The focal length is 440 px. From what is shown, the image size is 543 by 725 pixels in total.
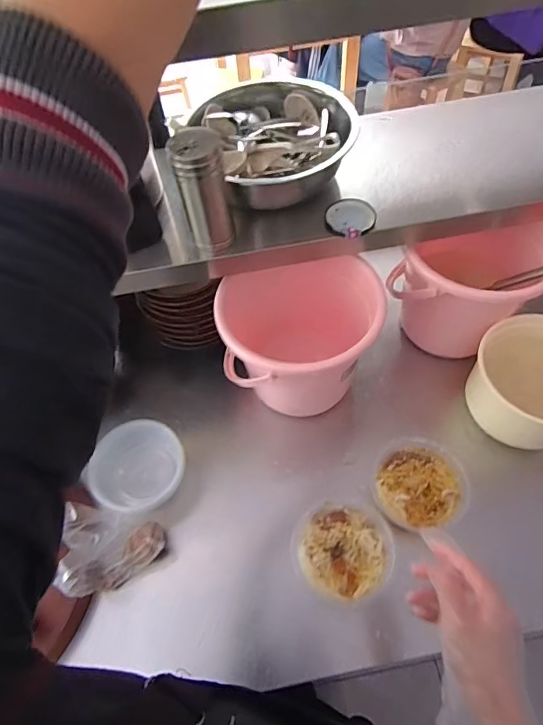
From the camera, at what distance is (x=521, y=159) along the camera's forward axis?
79.5 cm

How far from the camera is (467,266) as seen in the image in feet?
2.637

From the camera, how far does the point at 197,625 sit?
0.705m

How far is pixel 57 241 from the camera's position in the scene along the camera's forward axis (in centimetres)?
15.8

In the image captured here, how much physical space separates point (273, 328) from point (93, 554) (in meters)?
0.466

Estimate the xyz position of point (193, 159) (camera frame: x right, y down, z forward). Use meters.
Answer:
(-0.091, -0.235, 0.515)

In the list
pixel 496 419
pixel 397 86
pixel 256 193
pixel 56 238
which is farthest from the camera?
pixel 397 86

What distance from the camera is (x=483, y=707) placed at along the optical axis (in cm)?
34.9

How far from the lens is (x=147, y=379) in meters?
0.964

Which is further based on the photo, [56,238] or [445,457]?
[445,457]

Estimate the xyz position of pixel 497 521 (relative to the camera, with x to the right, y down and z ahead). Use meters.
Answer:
(0.402, 0.282, 0.787)

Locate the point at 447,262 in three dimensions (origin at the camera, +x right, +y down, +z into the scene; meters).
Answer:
(0.324, -0.184, 0.815)

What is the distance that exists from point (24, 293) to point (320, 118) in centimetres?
69.4

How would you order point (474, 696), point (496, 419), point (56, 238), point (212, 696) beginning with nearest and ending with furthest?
1. point (56, 238)
2. point (212, 696)
3. point (474, 696)
4. point (496, 419)

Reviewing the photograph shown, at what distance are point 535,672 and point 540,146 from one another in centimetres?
174.4

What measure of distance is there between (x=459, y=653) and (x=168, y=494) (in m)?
0.465

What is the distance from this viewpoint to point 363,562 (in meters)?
0.646

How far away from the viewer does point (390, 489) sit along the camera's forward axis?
701 millimetres

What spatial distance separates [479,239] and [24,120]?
76.1 cm

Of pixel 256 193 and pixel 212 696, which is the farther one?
pixel 256 193

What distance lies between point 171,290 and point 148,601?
499 mm

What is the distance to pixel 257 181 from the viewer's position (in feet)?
2.063

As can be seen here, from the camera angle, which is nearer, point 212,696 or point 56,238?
point 56,238
